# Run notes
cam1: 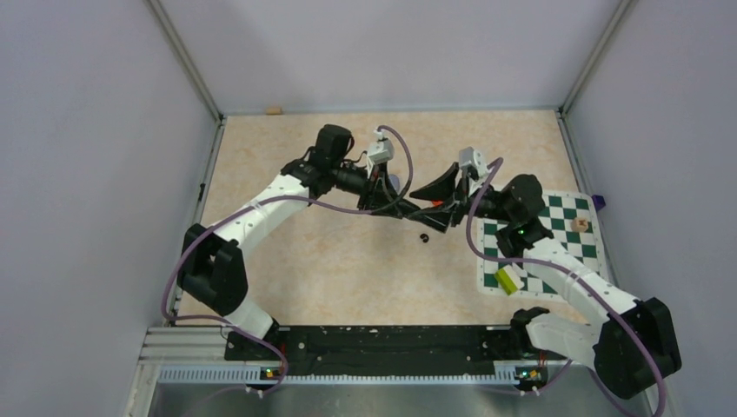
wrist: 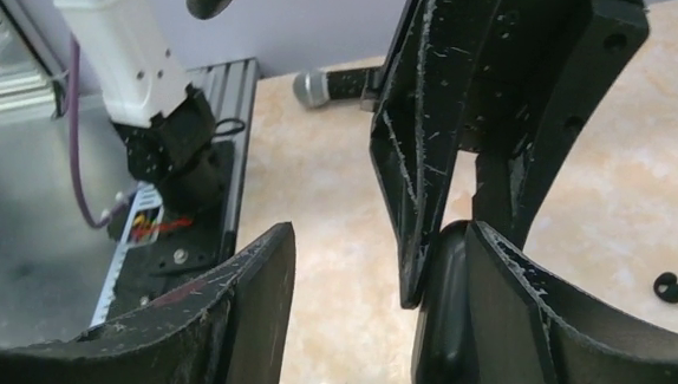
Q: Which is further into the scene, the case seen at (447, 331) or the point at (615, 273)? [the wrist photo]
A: the point at (615, 273)
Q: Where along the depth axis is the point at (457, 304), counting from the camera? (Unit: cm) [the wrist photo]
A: 16.2 cm
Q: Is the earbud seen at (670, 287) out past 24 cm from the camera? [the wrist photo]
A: yes
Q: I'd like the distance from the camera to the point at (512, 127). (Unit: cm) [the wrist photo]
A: 19.8 cm
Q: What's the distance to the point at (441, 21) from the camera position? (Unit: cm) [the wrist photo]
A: 15.6 cm
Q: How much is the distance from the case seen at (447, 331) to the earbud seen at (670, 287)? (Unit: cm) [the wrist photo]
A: 33.7 cm
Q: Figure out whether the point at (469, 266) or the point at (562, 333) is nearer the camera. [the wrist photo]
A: the point at (562, 333)
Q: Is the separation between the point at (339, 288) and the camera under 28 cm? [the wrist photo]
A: no
